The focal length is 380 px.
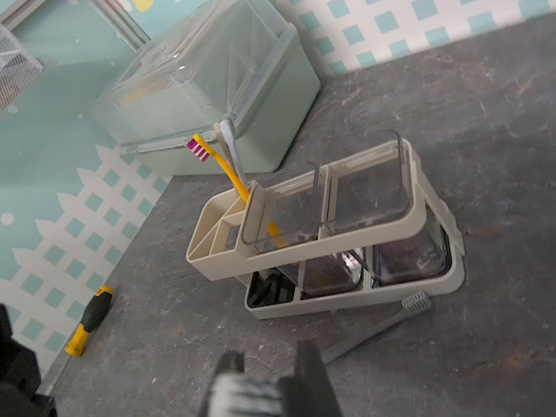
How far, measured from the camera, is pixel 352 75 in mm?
622

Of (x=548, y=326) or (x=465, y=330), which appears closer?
(x=548, y=326)

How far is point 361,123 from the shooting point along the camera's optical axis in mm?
535

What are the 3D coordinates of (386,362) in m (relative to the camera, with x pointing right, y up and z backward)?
(0.088, -0.115, -0.336)

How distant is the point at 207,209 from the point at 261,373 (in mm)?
167

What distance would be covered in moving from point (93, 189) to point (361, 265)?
2.091 ft

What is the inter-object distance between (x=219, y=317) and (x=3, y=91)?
461 millimetres

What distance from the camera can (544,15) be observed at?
1.448 ft

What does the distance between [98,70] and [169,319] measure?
536 millimetres

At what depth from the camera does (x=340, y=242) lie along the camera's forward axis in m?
0.310

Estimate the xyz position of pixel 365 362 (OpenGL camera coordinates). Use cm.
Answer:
(7.3, -12.0, -34.6)

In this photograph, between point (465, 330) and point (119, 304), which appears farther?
point (119, 304)

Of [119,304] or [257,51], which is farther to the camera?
[119,304]

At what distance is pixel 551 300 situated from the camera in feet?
0.948

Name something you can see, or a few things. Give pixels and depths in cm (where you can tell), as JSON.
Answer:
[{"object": "toothbrush holder", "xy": [221, 263], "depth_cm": 36.8}, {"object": "grey toothbrush", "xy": [376, 330], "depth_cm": 35.4}, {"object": "yellow toothbrush", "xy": [233, 181]}]

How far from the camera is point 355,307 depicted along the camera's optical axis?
38.3 centimetres

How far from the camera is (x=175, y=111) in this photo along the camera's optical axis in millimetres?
557

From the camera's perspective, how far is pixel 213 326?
19.25 inches
